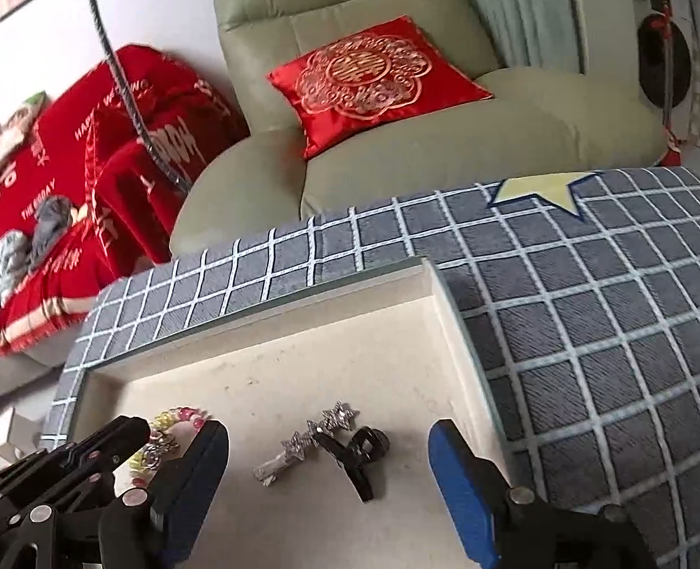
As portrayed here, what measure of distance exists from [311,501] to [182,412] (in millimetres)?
113

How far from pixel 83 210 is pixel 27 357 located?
649 mm

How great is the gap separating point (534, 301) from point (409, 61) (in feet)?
2.274

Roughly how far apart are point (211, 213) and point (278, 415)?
0.448 m

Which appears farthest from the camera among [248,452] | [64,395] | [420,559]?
[64,395]

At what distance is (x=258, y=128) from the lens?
3.178ft

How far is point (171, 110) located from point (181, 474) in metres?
1.230

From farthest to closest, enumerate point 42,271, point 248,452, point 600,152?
1. point 42,271
2. point 600,152
3. point 248,452

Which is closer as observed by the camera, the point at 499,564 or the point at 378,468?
the point at 499,564

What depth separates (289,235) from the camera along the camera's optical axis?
319 mm

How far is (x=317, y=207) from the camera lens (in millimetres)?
521

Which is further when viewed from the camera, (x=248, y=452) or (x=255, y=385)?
(x=255, y=385)

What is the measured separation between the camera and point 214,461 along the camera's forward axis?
92 mm

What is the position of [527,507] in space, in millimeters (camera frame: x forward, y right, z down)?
(65, 45, 52)

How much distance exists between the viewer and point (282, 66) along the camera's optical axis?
0.814m

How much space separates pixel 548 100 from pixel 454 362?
652mm

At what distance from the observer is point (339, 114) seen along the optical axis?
65.8 centimetres

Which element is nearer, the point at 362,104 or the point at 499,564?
the point at 499,564

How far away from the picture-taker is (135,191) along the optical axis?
0.671 meters

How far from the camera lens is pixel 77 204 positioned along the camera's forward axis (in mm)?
1133

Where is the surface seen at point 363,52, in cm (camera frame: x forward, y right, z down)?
(69.7, 4.0, -55.0)

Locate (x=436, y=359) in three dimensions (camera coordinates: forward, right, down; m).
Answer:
(0.192, 0.049, 0.042)

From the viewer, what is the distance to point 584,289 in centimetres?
19.5
